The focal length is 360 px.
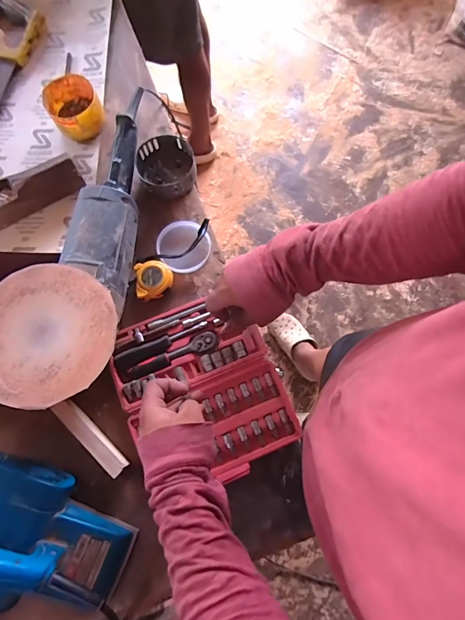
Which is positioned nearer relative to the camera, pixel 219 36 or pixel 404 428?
pixel 404 428

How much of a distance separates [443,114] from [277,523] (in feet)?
5.949

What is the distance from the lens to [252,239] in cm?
147.7

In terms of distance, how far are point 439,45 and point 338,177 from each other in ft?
2.792

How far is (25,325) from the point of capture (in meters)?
0.438

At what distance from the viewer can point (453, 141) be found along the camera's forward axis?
1.541 meters

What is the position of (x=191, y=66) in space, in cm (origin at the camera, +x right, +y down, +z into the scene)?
(-13.2, -78.0, 115.5)

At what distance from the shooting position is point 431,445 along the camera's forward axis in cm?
23.6

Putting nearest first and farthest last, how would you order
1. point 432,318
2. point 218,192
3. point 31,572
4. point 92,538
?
point 432,318 → point 31,572 → point 92,538 → point 218,192

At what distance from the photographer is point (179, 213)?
65.0cm

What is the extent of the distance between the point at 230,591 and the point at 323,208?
1.427 metres

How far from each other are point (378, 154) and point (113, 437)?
157.8cm

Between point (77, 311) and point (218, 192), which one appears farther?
point (218, 192)

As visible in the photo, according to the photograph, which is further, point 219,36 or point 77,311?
point 219,36

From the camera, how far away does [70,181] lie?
62.9cm

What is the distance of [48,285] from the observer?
45.5 centimetres

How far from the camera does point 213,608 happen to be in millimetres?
306

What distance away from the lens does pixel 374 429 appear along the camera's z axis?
0.302 meters

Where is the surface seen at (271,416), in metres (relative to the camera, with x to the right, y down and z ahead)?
(0.060, 0.162, 0.549)

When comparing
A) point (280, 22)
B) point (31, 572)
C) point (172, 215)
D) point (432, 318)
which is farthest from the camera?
point (280, 22)

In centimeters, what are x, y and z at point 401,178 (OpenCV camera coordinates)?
(71.6, -55.3, 152.3)

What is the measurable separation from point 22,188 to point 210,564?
0.618 metres

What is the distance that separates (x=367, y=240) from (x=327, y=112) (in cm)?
148.0
